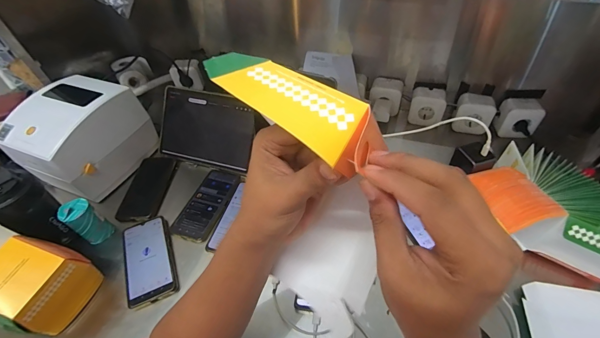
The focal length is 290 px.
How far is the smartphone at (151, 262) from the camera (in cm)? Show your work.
Edge pixels: (140, 223), (154, 302)
Physical span parallel to the image plane: about 14.9 cm
Span in pixels = sqrt((154 - 140)^2 + (302 - 223)^2) = 80 px
Depth = focal length * physical span / span in pixels = 290 * 14.9 / 80 = 54.0 cm
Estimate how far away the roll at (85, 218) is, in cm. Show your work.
Edge pixels: (65, 202), (105, 240)
Physical span parallel to the image plane: about 10.5 cm
Span in pixels = sqrt((105 - 65)^2 + (240 - 202)^2) = 55 px
Depth = focal length * physical span / span in pixels = 290 * 10.5 / 55 = 55.4 cm
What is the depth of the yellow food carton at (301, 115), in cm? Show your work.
Edge pixels: (213, 56), (363, 166)
Physical span parallel to the image plane: about 12.7 cm
Span in pixels = sqrt((363 - 213)^2 + (166 - 56)^2) = 186 px
Depth = focal length * physical span / span in pixels = 290 * 12.7 / 186 = 19.8 cm
